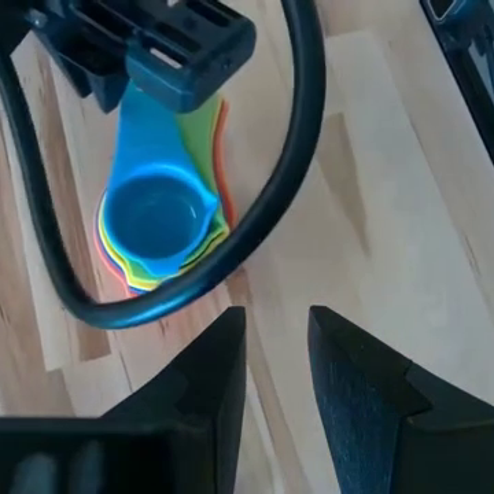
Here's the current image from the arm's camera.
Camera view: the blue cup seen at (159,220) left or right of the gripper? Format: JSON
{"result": "left"}

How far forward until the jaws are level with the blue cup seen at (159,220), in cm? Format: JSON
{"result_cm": 16.3}

